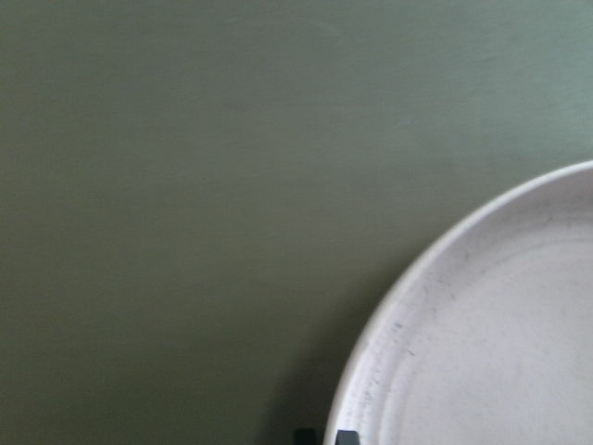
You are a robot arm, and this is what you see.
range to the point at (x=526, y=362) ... 16 centimetres
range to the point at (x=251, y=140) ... 16 centimetres
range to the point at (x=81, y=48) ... 14 centimetres
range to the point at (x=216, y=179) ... 16 centimetres
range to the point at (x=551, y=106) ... 18 centimetres
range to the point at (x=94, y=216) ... 15 centimetres
